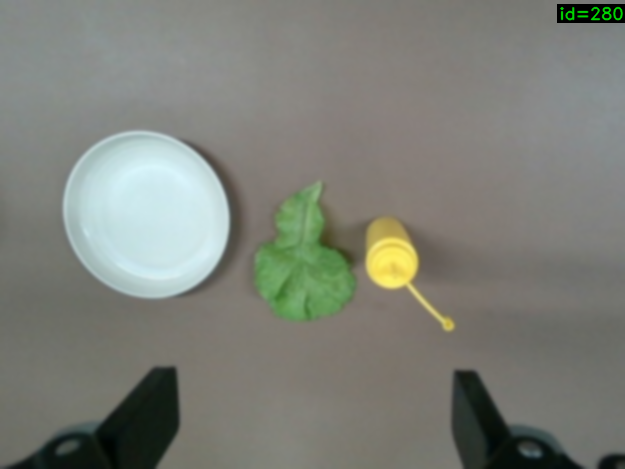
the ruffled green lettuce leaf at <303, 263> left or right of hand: Left.
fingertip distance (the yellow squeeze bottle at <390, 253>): 0.26 metres.
